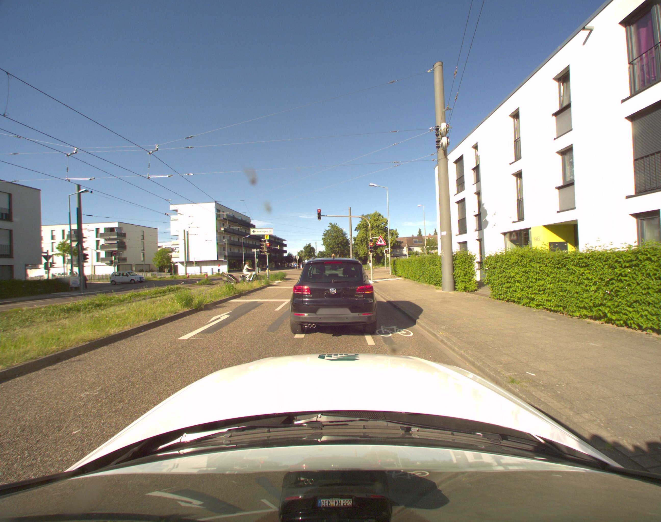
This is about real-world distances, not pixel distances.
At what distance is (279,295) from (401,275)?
12072mm

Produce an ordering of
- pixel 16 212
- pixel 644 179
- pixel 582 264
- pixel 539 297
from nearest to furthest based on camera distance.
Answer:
pixel 582 264 → pixel 539 297 → pixel 644 179 → pixel 16 212

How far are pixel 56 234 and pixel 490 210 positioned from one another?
88.9 m

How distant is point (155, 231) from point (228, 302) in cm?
7757

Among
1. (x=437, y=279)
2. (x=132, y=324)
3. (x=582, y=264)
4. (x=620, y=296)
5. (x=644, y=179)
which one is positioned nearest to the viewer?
(x=620, y=296)

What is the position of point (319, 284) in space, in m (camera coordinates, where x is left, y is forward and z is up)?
(0.31, 4.80, -0.48)

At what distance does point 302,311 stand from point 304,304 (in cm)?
14

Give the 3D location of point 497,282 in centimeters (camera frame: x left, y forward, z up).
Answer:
(-529, 807, -74)

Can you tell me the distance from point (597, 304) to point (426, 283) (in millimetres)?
9085

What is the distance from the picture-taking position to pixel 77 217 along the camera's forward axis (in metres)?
24.0

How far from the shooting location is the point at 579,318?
5309 millimetres

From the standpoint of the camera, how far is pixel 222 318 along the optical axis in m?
6.81

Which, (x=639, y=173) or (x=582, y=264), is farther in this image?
(x=639, y=173)

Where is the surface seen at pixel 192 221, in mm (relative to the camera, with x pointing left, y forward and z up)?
(32812, 57073, 8565)

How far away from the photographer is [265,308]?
846 centimetres

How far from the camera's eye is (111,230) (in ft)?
200

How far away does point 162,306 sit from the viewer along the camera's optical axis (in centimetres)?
761

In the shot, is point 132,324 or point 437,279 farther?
point 437,279

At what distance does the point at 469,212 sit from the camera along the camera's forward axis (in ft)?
51.8

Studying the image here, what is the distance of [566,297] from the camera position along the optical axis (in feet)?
18.8

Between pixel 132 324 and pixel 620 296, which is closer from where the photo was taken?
pixel 620 296

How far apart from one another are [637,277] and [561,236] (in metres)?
7.53

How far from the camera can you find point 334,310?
5.01 m
